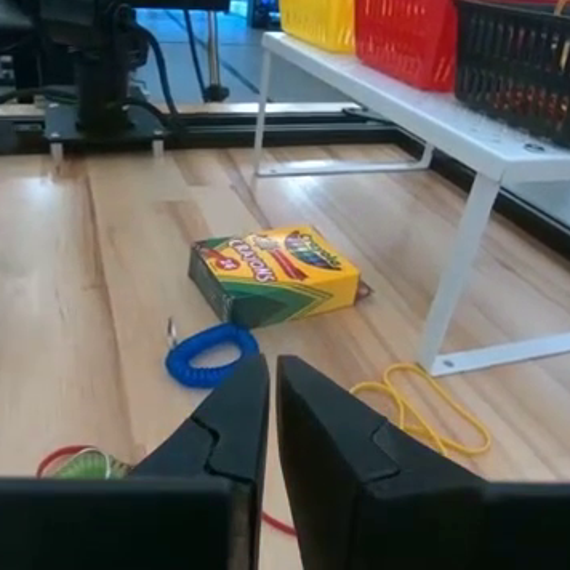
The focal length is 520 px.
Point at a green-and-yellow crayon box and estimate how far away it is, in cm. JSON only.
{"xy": [271, 276], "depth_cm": 33.8}
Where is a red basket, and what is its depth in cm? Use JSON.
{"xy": [405, 23], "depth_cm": 32.6}
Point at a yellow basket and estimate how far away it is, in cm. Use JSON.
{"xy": [321, 28], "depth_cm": 41.7}
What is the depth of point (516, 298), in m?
0.389
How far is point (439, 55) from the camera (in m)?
0.310
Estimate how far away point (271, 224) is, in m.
0.458
